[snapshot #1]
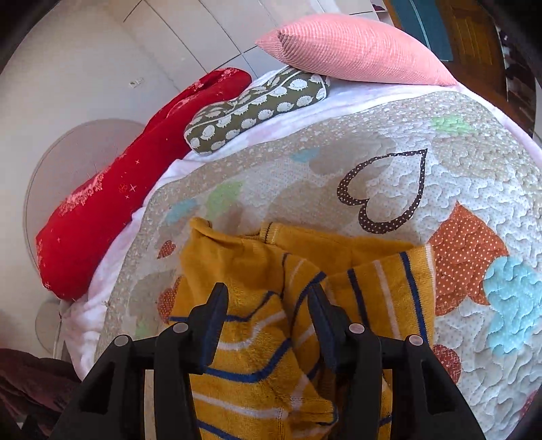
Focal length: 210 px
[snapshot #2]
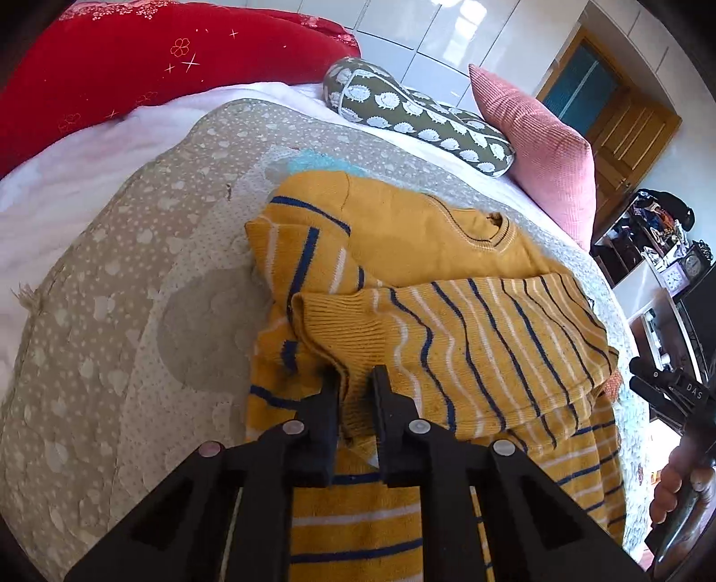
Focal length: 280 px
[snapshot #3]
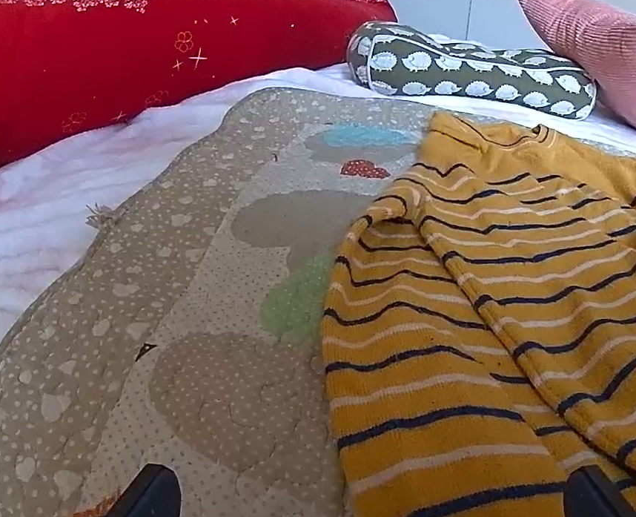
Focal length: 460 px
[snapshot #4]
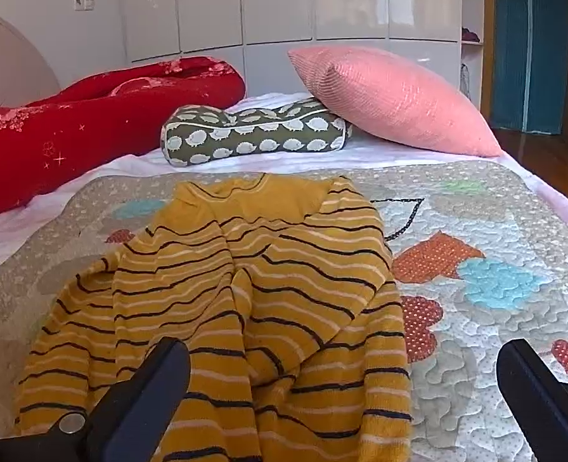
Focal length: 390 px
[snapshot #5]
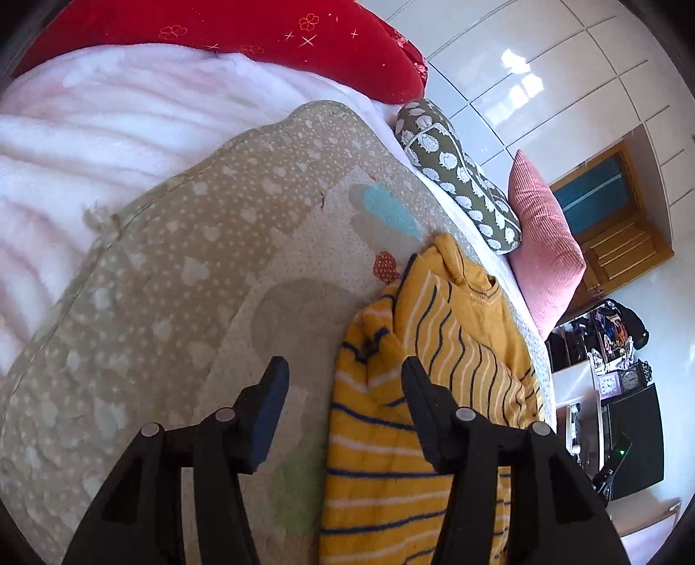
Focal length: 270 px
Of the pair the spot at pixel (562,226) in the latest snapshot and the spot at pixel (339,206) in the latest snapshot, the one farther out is the spot at pixel (562,226) in the latest snapshot.
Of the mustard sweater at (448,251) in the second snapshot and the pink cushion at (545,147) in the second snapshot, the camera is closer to the mustard sweater.
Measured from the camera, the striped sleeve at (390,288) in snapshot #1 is 5.0 inches away.
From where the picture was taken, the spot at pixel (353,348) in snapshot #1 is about 2.5 inches away.
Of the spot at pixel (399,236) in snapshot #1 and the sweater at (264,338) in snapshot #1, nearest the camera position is the sweater at (264,338) in snapshot #1.
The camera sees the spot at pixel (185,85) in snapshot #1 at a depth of 67.4 inches.
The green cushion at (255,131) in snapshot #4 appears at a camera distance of 31.7 inches.
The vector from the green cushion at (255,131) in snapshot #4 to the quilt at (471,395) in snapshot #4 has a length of 26.6 inches.
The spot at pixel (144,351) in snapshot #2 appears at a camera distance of 4.6 inches.
